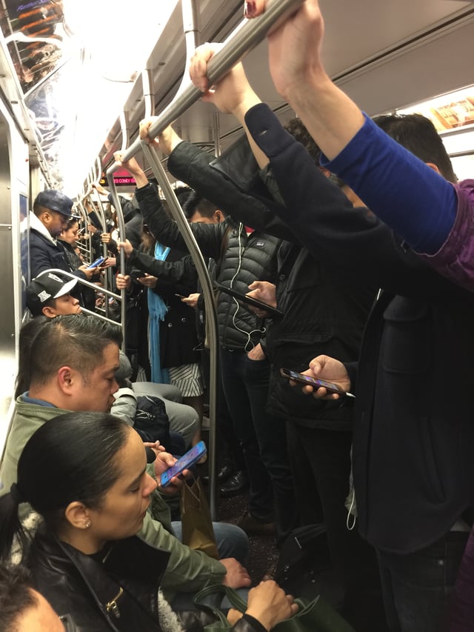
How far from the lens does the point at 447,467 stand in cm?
94

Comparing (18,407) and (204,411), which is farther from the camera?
(204,411)

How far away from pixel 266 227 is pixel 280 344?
41cm

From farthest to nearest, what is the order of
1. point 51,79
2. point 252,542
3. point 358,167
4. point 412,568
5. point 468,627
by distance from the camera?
1. point 51,79
2. point 252,542
3. point 412,568
4. point 468,627
5. point 358,167

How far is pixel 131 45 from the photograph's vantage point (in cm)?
215

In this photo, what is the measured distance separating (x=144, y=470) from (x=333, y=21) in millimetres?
1328

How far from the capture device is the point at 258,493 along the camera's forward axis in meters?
2.67

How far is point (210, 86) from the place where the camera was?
3.44ft

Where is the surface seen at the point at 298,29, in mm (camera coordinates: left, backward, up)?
(-85, -703, 393)

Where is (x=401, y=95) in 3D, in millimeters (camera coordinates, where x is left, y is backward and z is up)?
(-661, -2066, 890)

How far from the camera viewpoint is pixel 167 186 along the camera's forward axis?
167cm

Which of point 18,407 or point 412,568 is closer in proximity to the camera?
point 412,568

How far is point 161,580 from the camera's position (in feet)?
4.77

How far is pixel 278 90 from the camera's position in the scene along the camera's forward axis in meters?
0.79

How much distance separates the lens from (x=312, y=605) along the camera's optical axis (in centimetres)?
133

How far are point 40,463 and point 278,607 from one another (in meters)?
0.73

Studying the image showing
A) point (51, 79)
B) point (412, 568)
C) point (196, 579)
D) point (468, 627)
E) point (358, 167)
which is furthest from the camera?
point (51, 79)

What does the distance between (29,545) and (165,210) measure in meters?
2.01

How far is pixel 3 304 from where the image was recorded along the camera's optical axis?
2775mm

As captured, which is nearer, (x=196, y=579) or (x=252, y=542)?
(x=196, y=579)

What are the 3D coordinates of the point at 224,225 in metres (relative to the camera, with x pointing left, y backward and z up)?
(0.07, -2.59, 0.46)

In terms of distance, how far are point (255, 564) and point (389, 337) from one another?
1.77m

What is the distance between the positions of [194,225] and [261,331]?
2.33 ft
